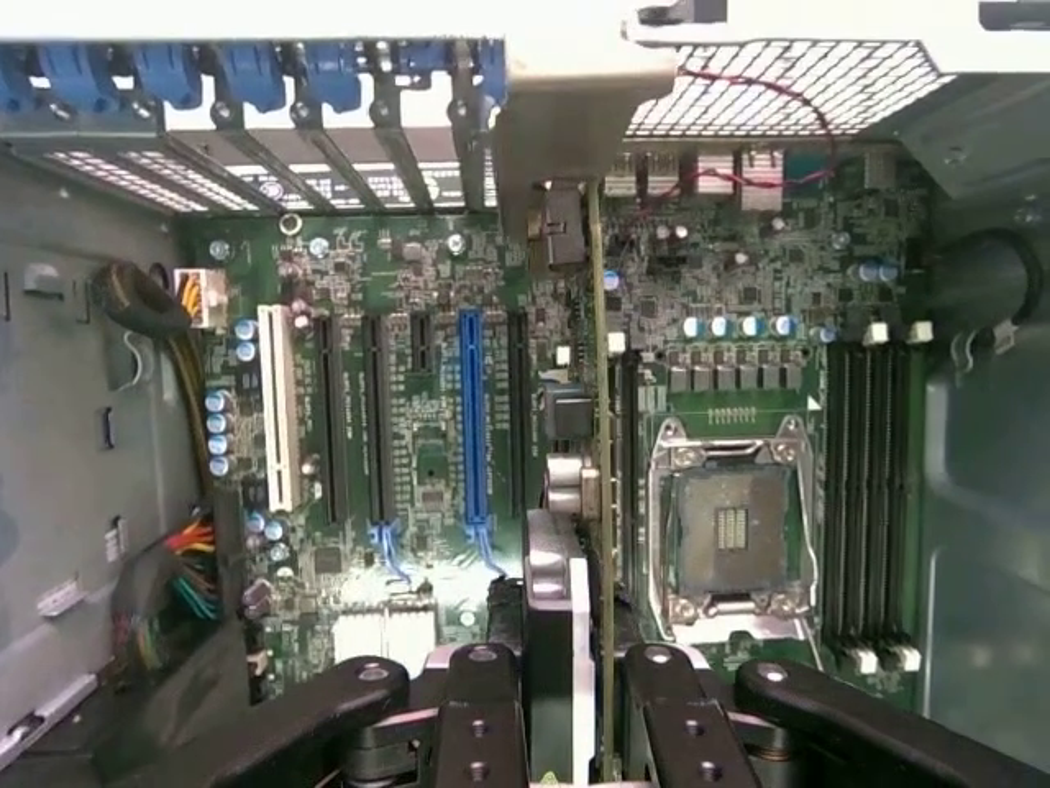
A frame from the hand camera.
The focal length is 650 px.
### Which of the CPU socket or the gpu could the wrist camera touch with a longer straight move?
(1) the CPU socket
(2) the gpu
(1) the CPU socket

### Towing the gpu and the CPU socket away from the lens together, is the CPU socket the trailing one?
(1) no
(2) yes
(1) no

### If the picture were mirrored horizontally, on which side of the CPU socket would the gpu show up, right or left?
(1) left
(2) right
(2) right

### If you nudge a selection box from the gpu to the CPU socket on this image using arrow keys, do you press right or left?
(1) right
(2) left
(1) right

